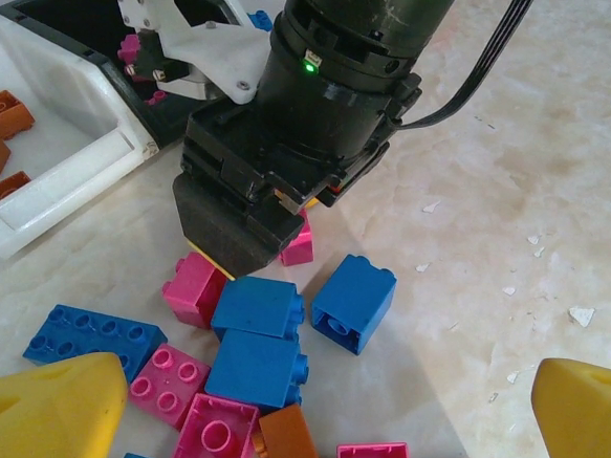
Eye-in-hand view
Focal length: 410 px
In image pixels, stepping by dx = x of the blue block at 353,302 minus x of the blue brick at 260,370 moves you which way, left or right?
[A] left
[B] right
B
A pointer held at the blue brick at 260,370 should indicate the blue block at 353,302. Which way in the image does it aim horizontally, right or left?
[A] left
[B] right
B
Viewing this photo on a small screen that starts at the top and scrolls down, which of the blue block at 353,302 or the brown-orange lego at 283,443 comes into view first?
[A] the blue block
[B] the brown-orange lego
A
